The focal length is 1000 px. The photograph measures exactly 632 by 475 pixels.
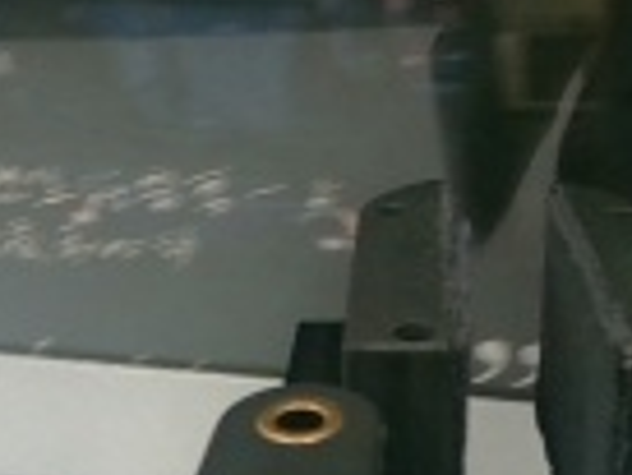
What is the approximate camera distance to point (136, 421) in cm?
15.1

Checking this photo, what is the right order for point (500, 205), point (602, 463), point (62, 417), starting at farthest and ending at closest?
point (62, 417) → point (500, 205) → point (602, 463)

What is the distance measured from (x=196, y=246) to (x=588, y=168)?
0.162ft

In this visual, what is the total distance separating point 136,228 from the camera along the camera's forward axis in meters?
0.131

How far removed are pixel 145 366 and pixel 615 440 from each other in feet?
0.261

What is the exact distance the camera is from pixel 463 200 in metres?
0.106

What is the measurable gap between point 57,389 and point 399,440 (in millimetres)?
85

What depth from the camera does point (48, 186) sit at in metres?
0.130

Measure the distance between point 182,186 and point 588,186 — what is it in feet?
0.164

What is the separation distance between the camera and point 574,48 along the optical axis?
102 millimetres

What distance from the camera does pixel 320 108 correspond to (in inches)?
4.40

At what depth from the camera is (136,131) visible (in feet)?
0.400

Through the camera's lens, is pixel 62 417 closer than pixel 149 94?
No

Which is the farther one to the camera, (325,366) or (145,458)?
(145,458)

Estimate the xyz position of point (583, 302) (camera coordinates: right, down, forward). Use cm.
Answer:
(2.4, 0.6, 8.7)

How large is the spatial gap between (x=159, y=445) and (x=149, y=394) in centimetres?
1.2

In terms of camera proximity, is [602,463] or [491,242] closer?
[602,463]

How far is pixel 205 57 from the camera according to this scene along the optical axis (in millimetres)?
114

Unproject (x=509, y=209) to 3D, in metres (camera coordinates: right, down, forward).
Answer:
(0.020, -0.003, 0.104)

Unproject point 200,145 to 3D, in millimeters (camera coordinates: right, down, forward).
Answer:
(-13, -11, 121)

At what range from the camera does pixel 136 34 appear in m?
0.114

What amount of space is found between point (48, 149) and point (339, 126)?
0.039 m

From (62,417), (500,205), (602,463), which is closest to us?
(602,463)
